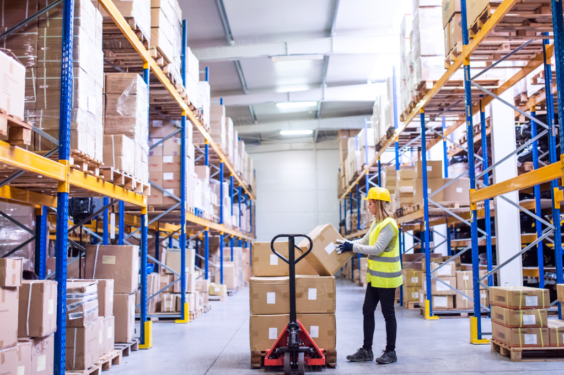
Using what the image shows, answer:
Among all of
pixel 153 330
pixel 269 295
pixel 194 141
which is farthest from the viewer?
pixel 194 141

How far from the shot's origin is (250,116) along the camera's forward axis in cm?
2304

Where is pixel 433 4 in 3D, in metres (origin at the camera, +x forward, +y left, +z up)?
(8.58, -2.38, 2.89)

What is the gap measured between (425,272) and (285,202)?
55.0ft

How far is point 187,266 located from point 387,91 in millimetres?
5940

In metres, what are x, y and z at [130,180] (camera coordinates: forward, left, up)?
(6.27, 1.71, 0.08)

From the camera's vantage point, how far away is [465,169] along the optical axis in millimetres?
11937

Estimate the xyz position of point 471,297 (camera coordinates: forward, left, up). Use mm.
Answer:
(9864, -3417, -1987)

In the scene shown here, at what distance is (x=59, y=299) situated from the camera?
14.8 ft

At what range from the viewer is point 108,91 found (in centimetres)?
652

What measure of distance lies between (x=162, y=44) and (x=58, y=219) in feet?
12.8

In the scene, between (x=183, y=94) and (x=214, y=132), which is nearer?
(x=183, y=94)

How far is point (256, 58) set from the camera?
1657 centimetres

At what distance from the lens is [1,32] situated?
4679 mm

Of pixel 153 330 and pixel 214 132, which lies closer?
pixel 153 330

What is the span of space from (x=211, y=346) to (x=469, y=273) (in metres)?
5.15

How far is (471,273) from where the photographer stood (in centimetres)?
1011

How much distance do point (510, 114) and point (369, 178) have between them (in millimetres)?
7649

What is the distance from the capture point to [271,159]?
2673 centimetres

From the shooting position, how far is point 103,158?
5.94 metres

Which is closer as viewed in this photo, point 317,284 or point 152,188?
point 317,284

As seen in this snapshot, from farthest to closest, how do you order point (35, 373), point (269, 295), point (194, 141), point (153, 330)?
point (194, 141) → point (153, 330) → point (269, 295) → point (35, 373)

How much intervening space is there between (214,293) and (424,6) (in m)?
8.84
